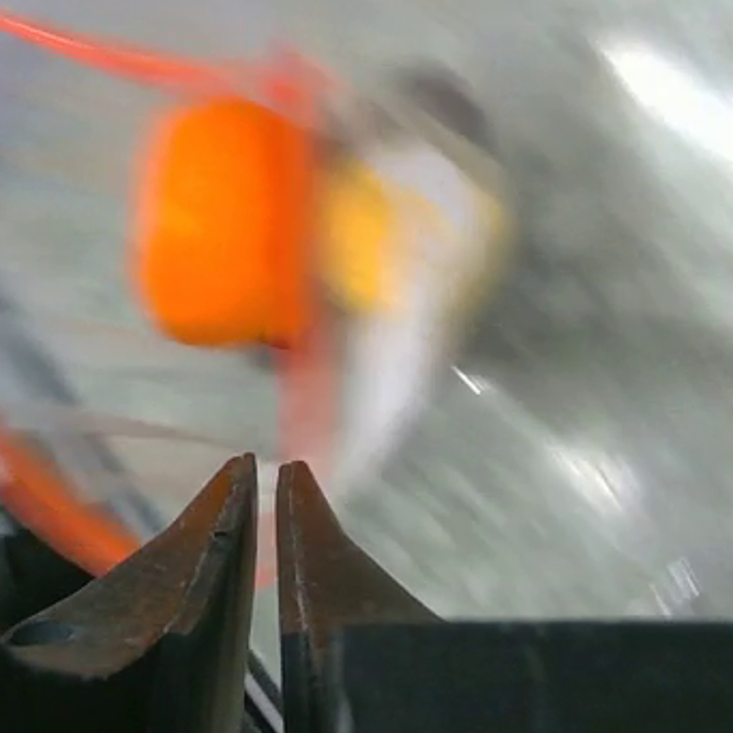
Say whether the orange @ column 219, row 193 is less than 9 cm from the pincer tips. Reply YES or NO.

NO

